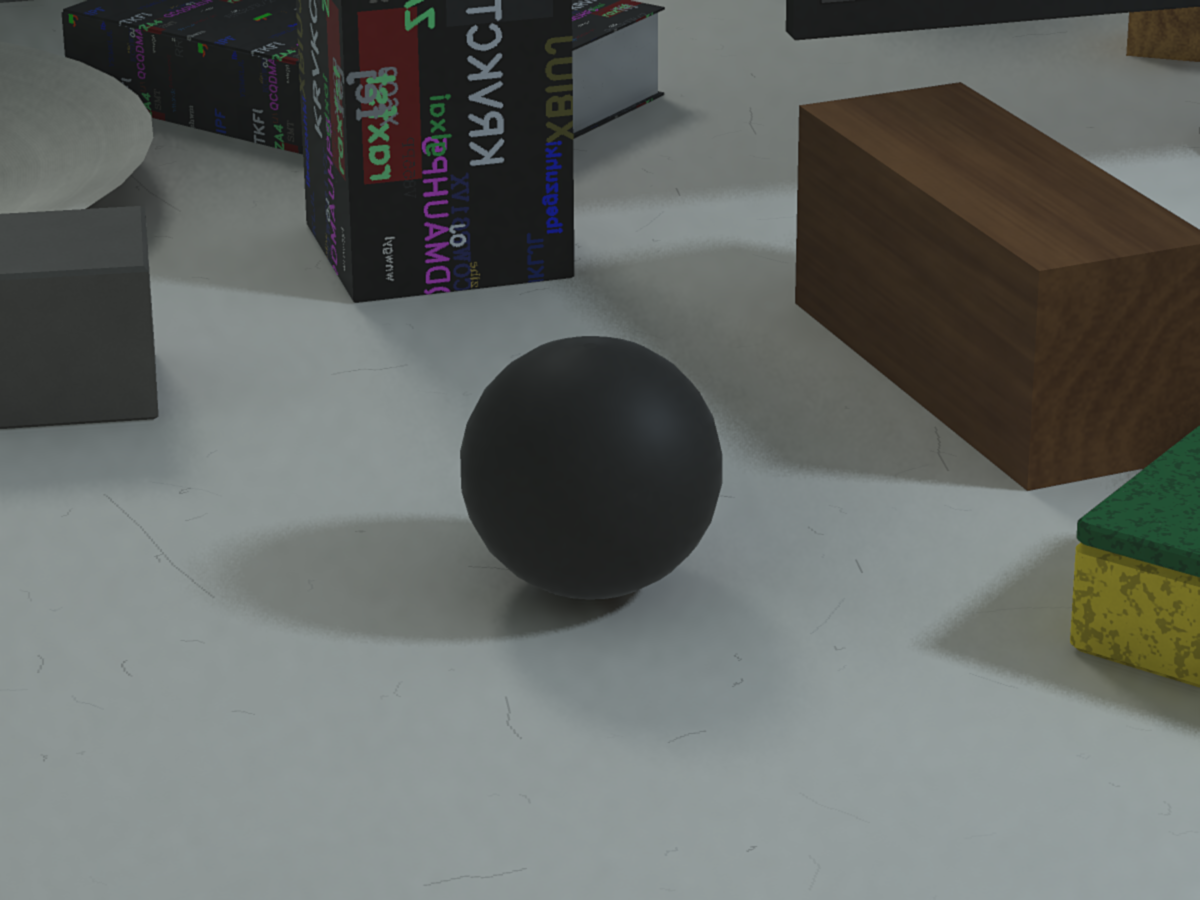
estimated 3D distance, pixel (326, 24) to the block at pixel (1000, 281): 0.240 m.
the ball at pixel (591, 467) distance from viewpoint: 0.796 m.
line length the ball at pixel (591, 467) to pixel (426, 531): 0.090 m.
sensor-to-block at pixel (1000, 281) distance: 0.886 m.
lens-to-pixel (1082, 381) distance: 0.885 m.
